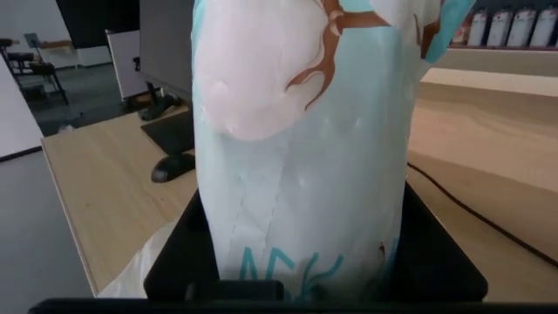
| pixel <91, 232> depth from viewpoint | 37.6 centimeters |
| closest between pixel <487, 78> and pixel <63, 186> | Pixel <487, 78> |
| estimated depth of pixel <111, 227> | 38.1 centimeters |
| range to pixel <122, 155> | 56.4 centimeters |
| pixel <132, 151> camera range | 58.0 centimeters |
| camera-to-pixel <136, 238> distance | 35.8 centimeters |
